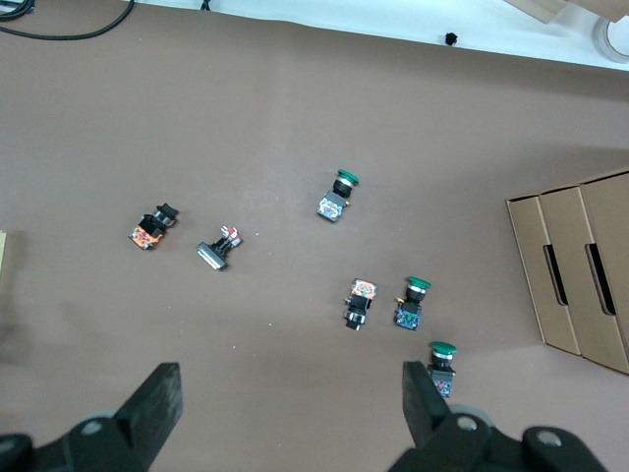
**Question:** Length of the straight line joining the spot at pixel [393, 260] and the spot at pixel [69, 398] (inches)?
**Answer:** Between the spot at pixel [393, 260] and the spot at pixel [69, 398], the distance is 22 inches.

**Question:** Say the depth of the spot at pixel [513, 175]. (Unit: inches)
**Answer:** The scene depth at the spot at pixel [513, 175] is 24 inches.

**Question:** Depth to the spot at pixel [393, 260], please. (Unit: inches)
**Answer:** The spot at pixel [393, 260] lies at roughly 24 inches from the camera.

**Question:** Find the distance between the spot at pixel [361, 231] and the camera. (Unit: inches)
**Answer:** The camera is separated from the spot at pixel [361, 231] by 24 inches.

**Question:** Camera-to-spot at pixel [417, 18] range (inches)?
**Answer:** By my estimate, the spot at pixel [417, 18] is 25 inches from the camera.

